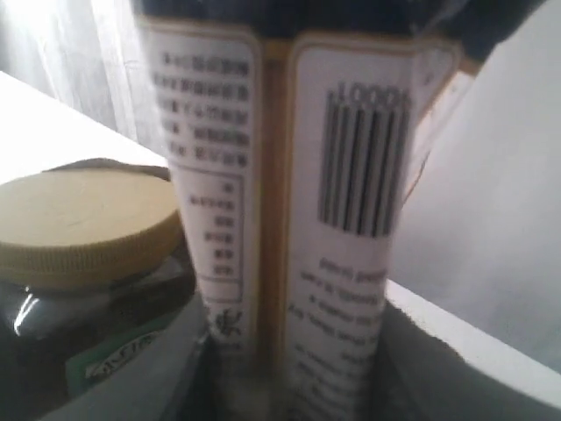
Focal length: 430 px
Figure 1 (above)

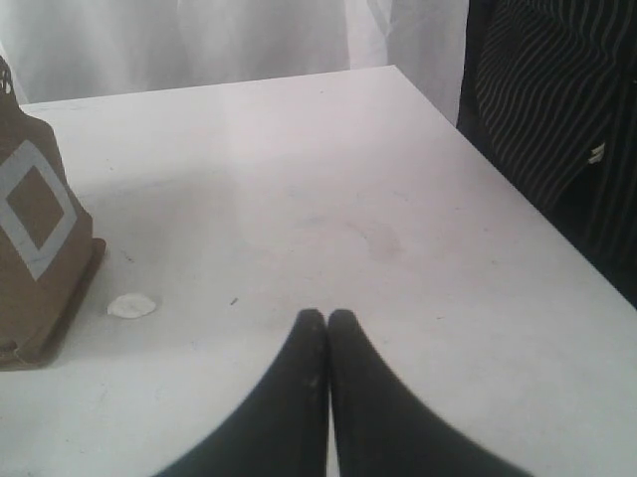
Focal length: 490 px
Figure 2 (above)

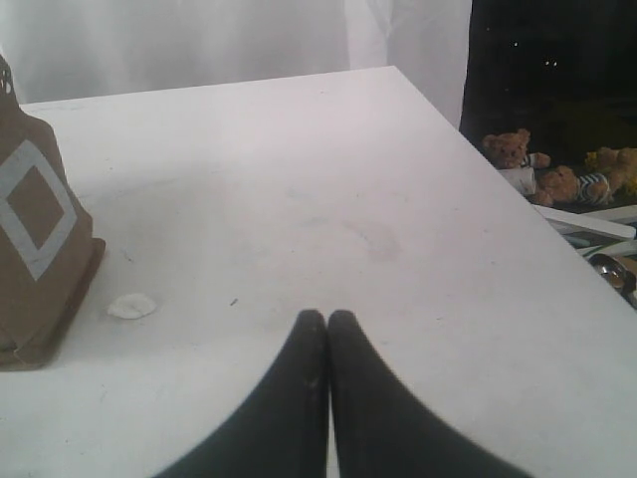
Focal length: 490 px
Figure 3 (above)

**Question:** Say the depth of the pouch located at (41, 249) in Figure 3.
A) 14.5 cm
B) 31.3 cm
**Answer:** B

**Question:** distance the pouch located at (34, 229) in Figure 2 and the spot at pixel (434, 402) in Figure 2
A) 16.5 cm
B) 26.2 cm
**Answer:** B

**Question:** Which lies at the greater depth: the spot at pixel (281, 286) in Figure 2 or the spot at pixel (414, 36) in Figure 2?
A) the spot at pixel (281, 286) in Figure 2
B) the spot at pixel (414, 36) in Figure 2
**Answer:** B

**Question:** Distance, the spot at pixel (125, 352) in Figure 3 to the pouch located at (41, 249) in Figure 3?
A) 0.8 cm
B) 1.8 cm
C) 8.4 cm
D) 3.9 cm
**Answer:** C

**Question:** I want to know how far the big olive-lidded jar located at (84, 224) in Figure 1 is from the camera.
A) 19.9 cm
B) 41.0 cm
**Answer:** A

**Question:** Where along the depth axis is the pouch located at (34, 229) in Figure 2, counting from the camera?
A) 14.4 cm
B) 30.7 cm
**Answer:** B

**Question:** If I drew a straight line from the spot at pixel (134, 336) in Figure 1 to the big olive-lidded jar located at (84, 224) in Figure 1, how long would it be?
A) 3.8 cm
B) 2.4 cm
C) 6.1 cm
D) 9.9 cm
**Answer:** C

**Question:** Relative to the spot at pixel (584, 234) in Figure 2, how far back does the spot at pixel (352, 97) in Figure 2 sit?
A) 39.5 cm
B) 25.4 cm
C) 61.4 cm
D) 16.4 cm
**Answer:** B

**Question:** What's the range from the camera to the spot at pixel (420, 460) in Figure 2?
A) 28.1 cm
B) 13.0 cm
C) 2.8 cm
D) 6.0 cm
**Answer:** D

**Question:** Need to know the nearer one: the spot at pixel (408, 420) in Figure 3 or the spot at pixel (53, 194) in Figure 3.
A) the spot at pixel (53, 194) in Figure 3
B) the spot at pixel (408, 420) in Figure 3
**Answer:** B

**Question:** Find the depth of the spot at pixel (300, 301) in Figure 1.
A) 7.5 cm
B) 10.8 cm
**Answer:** A

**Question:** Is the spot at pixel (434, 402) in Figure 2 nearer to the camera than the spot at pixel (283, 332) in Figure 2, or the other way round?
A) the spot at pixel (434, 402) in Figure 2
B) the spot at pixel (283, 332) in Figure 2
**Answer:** A

